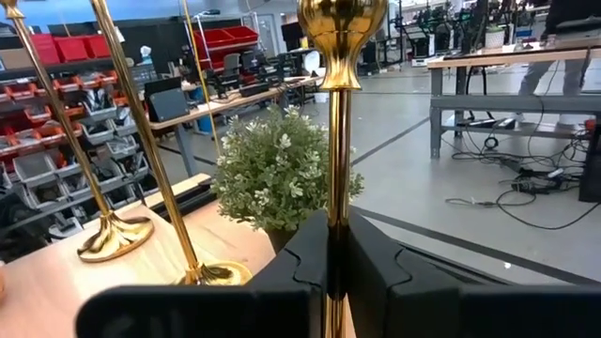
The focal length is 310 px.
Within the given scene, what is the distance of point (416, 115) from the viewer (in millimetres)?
3939

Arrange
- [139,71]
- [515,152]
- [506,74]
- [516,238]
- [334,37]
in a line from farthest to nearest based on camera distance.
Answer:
[139,71]
[506,74]
[515,152]
[516,238]
[334,37]

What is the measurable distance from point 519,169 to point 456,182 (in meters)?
0.466

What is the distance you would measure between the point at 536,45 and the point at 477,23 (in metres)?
0.613

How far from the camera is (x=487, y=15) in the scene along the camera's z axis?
8.390 ft

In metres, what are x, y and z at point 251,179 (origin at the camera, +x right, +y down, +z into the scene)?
(-0.061, 0.011, 0.362)

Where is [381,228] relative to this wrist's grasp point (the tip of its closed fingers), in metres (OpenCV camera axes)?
(0.507, 0.357, 1.855)

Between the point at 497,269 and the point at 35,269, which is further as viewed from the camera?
the point at 497,269

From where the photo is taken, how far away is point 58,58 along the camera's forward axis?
1724 millimetres

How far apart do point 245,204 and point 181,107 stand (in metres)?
2.066

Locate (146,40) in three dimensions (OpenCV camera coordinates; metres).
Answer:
(-2.353, -1.961, 4.522)

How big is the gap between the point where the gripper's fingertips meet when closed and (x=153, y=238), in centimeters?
25.1

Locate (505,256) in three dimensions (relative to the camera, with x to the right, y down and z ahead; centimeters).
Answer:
(107.8, 45.5, 158.5)

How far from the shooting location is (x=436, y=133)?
8.971 feet

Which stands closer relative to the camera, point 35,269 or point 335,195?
point 335,195

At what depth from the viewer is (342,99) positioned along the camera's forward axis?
8.3 cm

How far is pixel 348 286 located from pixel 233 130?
0.329 m

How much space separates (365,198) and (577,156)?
160.1 cm

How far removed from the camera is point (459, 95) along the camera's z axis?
2599mm

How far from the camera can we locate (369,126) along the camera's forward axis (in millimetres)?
3850

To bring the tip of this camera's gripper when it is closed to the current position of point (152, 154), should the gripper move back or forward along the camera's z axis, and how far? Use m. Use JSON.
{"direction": "forward", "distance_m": 0.056}

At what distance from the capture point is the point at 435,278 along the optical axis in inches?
2.34

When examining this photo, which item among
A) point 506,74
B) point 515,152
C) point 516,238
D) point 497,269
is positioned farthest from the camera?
point 506,74

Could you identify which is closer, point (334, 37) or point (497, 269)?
point (334, 37)

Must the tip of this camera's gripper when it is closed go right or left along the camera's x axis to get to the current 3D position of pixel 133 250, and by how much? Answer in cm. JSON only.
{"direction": "left", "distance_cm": 16.9}

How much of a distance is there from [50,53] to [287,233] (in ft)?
6.763

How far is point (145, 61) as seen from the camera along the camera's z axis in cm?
451.4
